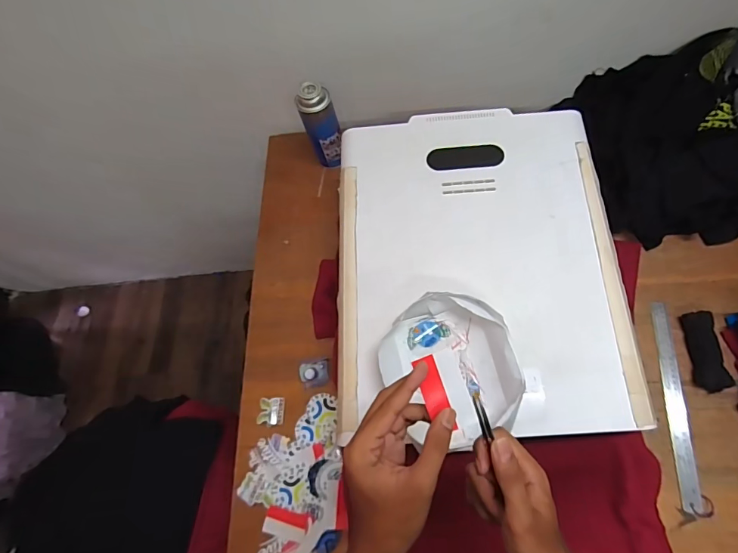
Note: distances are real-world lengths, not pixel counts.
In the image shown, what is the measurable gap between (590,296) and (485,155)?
0.894 ft

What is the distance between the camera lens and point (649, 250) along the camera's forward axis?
717 millimetres

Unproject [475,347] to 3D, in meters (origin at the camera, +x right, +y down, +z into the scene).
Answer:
(0.141, 0.094, 0.542)

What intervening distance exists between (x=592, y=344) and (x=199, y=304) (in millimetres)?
1509

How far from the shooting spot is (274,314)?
779 millimetres

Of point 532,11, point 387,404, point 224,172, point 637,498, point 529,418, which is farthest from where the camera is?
point 224,172

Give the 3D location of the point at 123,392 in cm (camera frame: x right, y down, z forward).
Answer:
(-86.9, 41.6, 162.8)

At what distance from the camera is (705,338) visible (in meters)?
0.637

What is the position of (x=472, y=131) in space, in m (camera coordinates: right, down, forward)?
(0.171, -0.239, 0.677)

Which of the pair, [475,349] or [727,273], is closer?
[475,349]

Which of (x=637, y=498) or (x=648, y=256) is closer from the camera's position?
(x=637, y=498)

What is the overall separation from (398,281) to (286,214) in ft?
1.203

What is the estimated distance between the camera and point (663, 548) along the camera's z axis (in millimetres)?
554

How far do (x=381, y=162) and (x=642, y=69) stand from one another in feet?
1.841

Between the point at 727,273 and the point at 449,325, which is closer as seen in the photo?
the point at 449,325

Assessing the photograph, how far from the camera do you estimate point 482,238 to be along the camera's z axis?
61.6 centimetres

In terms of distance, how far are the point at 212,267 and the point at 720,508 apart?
5.511 ft

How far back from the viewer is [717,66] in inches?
26.61

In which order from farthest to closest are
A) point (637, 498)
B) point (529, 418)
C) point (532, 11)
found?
point (532, 11), point (637, 498), point (529, 418)

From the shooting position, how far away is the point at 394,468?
1.125ft

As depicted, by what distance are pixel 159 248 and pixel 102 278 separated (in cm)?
24.6

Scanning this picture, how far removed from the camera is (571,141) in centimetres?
64.3

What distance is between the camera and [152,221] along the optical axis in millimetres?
1714
